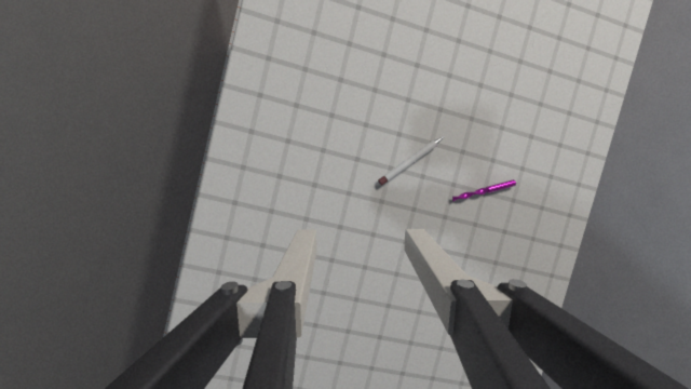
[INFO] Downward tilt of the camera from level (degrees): 82°
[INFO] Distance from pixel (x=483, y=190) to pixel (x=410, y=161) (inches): 4 inches
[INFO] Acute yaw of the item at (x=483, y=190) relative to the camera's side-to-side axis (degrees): 14°
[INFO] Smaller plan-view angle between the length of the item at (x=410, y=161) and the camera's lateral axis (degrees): 35°
